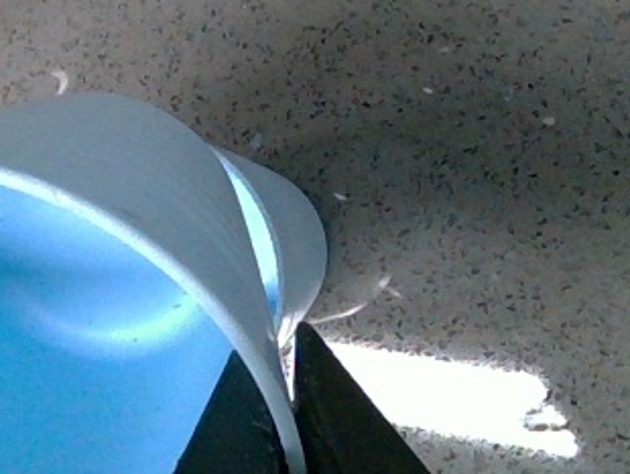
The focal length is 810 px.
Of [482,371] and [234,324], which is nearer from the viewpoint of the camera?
[234,324]

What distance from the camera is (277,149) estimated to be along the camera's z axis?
276 mm

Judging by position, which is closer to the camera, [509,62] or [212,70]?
[509,62]

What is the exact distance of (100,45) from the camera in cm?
29.1

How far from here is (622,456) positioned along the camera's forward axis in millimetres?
257

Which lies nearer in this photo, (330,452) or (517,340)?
(330,452)

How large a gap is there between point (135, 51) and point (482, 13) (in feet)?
0.398

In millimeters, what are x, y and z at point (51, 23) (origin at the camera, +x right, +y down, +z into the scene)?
(-101, -82, 296)

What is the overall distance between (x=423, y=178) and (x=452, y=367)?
2.35 inches

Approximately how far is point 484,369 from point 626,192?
0.068 meters

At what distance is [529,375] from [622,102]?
86mm

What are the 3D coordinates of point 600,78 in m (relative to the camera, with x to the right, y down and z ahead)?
(0.083, -0.047, 0.249)

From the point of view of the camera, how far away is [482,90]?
25.8 cm

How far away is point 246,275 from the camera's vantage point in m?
0.102

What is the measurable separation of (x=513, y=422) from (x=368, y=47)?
0.409 ft

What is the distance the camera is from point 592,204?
25.3 cm

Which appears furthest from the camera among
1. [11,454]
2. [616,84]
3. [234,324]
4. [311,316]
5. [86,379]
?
[311,316]

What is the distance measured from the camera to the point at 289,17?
0.271 m

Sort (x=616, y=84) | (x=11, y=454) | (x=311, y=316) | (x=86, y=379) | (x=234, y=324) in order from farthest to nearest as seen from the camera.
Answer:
(x=311, y=316) → (x=616, y=84) → (x=86, y=379) → (x=11, y=454) → (x=234, y=324)

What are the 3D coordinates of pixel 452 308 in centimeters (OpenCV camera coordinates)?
(4.2, 2.2, 26.6)

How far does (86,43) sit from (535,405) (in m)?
0.197

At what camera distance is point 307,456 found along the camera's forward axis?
0.270 ft

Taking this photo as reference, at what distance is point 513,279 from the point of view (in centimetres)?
26.0
